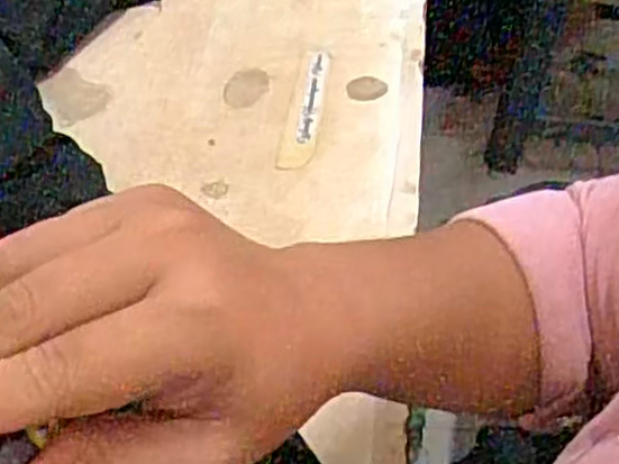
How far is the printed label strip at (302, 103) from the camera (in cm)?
56.6
